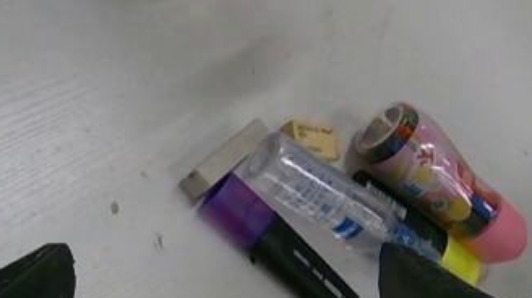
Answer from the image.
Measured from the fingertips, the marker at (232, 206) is 7 in away.
